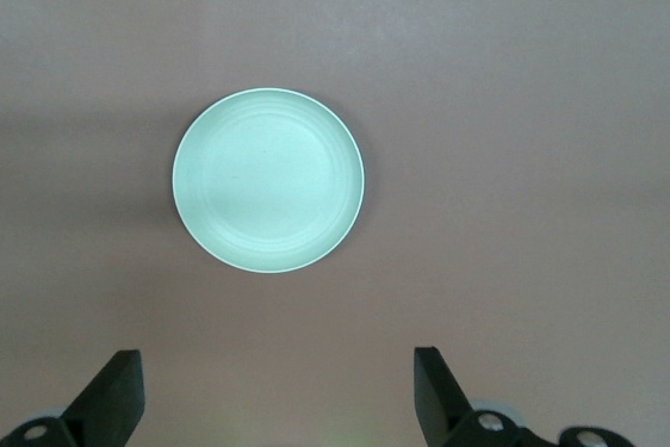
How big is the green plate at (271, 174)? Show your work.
Physical span: about 22.4 cm
Edges: (173, 180), (363, 180)
Span in pixels = 363 - 173 = 190 px
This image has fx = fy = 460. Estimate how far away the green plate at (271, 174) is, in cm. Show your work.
Depth = focal length * physical span / span in pixels = 460 * 22.4 / 190 = 54.2 cm
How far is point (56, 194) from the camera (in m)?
0.56
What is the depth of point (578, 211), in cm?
59.3
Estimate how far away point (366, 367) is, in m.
0.65
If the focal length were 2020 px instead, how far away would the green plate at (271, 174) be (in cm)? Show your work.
Depth = focal length * physical span / span in pixels = 2020 * 22.4 / 190 = 238.1 cm
